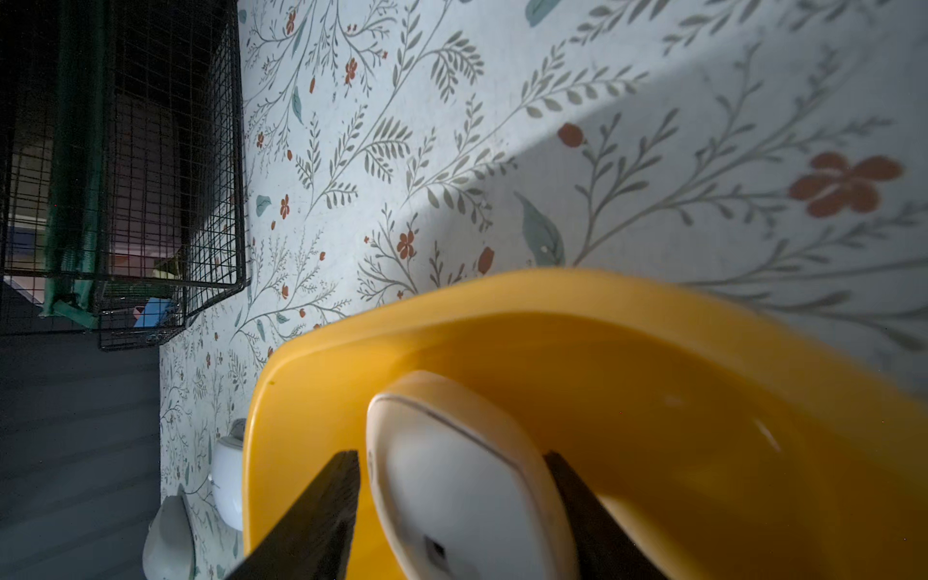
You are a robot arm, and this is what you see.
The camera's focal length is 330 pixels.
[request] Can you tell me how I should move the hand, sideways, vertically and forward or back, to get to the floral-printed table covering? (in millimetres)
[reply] right 65, then up 80, then forward 31
